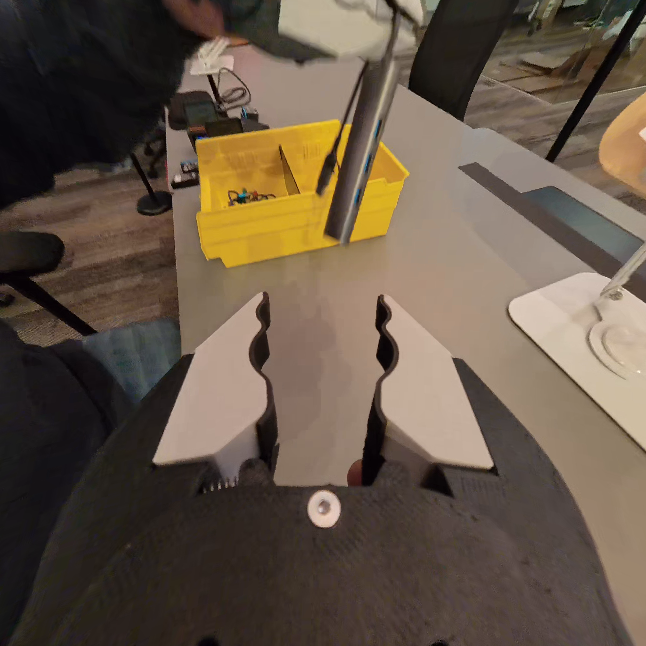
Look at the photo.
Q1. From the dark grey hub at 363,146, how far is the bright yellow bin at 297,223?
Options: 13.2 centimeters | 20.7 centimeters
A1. 20.7 centimeters

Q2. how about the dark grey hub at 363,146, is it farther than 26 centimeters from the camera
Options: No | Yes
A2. No

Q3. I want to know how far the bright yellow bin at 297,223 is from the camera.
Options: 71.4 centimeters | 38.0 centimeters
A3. 38.0 centimeters

